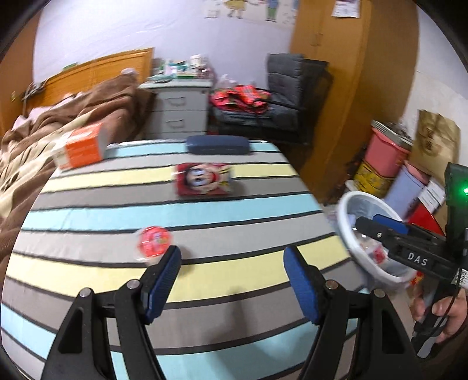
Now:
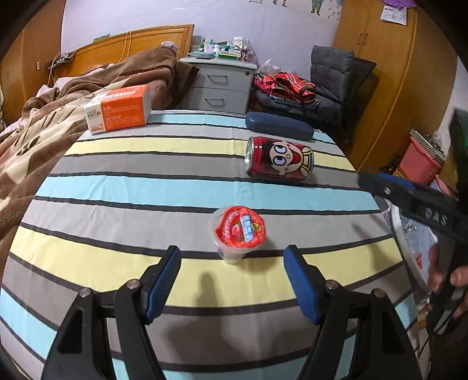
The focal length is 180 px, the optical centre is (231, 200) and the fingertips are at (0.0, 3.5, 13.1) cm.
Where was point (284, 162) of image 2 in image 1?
[205, 182]
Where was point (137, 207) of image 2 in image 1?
[94, 232]
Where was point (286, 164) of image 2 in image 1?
[207, 183]
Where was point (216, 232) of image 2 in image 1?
[138, 247]
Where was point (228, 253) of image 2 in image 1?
[152, 263]
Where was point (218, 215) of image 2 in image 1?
[138, 234]
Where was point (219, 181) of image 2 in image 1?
[155, 205]
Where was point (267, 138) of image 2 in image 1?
[190, 164]
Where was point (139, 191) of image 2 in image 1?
[96, 220]
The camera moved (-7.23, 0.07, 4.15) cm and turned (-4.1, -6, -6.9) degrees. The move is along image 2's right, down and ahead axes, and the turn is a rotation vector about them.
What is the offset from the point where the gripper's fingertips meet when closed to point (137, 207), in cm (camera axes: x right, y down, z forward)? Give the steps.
In image 1: (94, 232)
Lens distortion: too large to triangulate
Depth by eye ≈ 17.5 cm
Right of the camera ≈ -10.1 cm
Down from the camera ≈ 0.7 cm
From the fingertips = (right, down, depth) − fingertips = (-10.1, 0.7, 17.5) − (0.0, 3.5, 13.1) = (-10.1, -2.8, 4.4) cm
Between the fingers? no
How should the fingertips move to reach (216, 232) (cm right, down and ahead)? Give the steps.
In image 1: (138, 247)
Lens distortion: too large to triangulate
Depth by eye ≈ 13.3 cm
Right of the camera = (x − centre x) × depth / focal length = (216 − 231) × 13.3 / 180 = -1.1 cm
Down from the camera = (y − centre y) × depth / focal length = (232 − 200) × 13.3 / 180 = 2.4 cm
From the fingertips = (right, down, depth) − fingertips = (-1.1, 2.4, 13.3) − (0.0, 3.5, 13.1) = (-1.1, -1.1, 0.2) cm
Between the fingers? maybe
